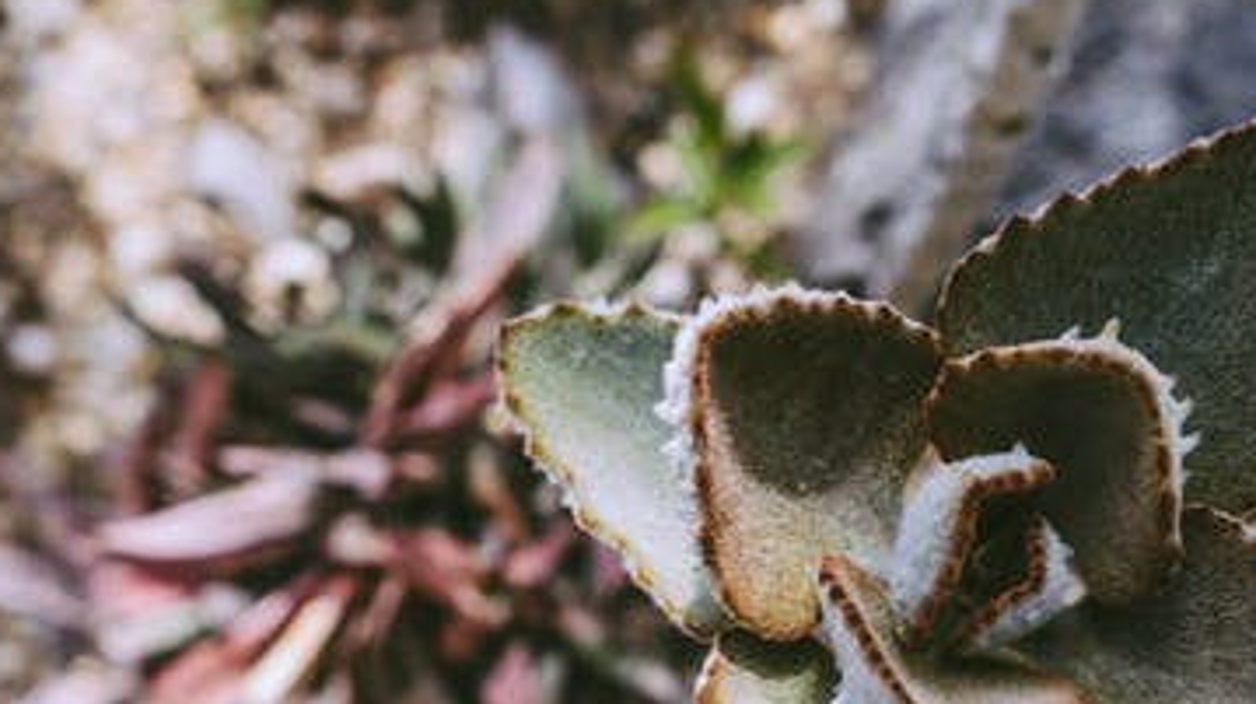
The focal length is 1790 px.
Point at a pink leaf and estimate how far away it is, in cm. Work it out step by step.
Pixel: (218, 527)
Opposite edges: (106, 551), (313, 502)
Apparent size = sqrt((313 - 106)**2 + (551 - 502)**2) = 213 px
Actual size ~ 5.4 cm
Depth = focal length * actual size / apparent size = 1790 * 5.4 / 213 = 45.4 cm
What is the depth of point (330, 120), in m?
0.573
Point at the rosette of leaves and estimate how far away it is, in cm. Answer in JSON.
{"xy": [1005, 562], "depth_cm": 22.8}
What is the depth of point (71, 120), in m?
0.548
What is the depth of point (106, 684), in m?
0.482
